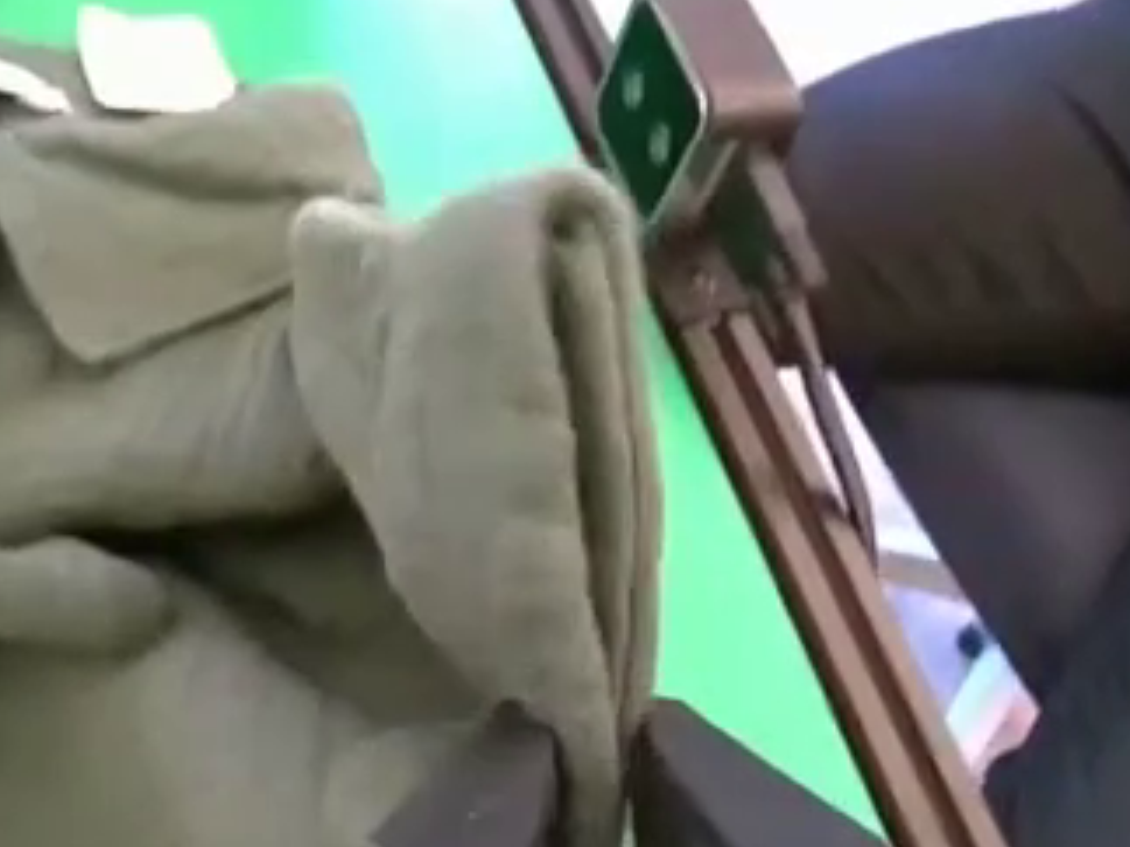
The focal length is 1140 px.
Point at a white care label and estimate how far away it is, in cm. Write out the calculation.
Location: (155, 71)
Opposite edges: (82, 61), (225, 61)
Span in pixels = 225 − 82 = 143 px
Real span ≈ 3.7 cm
Distance = focal length × real span ÷ span in pixels = 1140 × 3.7 ÷ 143 = 29.5 cm
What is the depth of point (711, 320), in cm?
28.5
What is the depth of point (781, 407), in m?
0.277
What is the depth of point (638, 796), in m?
0.096
